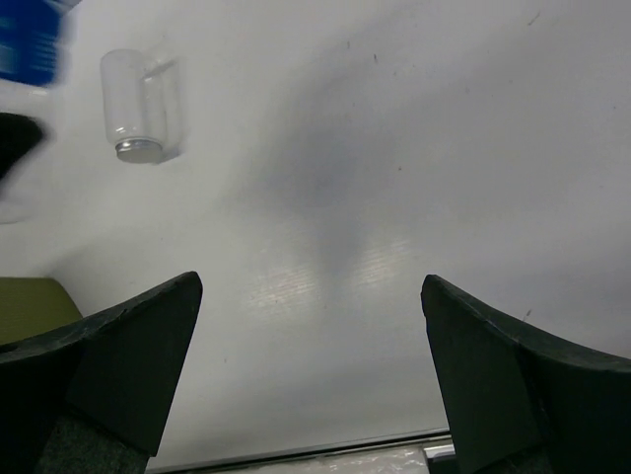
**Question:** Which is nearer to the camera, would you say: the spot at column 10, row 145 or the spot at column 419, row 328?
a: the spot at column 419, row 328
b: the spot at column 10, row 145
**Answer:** b: the spot at column 10, row 145

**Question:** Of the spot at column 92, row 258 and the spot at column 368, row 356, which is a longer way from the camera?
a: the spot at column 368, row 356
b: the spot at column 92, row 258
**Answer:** b: the spot at column 92, row 258

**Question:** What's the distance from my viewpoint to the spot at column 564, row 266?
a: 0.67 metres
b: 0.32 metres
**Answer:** b: 0.32 metres

